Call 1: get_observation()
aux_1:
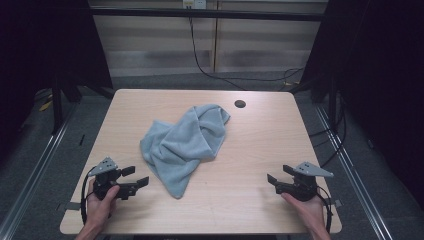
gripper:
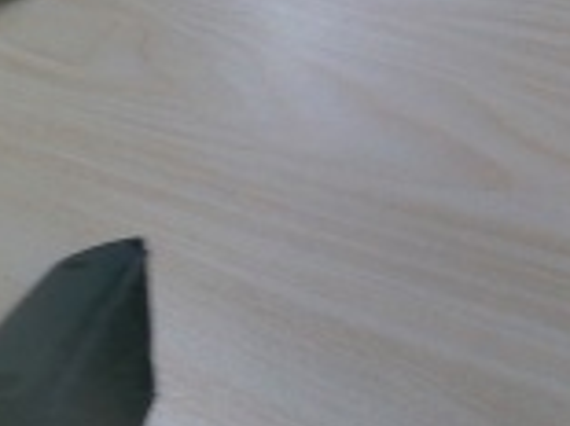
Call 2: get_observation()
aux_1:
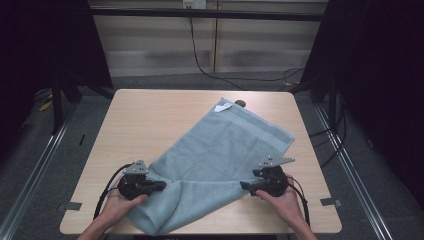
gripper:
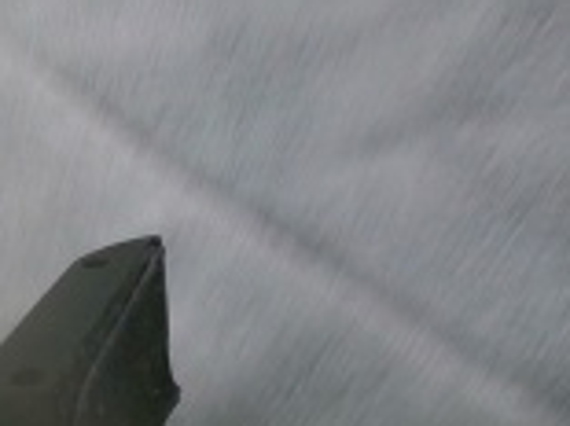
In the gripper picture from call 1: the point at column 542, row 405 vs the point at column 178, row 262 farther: the point at column 178, row 262
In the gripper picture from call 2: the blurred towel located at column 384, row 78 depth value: 17.1 centimetres
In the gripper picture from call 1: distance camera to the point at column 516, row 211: 17.4 centimetres
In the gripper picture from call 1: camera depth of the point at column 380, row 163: 19.0 centimetres
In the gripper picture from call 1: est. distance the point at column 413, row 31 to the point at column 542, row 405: 12.2 centimetres
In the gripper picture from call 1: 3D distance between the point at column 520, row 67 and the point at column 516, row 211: 5.3 centimetres
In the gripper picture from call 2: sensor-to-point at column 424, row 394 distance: 13.6 centimetres
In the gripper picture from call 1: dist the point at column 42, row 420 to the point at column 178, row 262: 11.1 centimetres
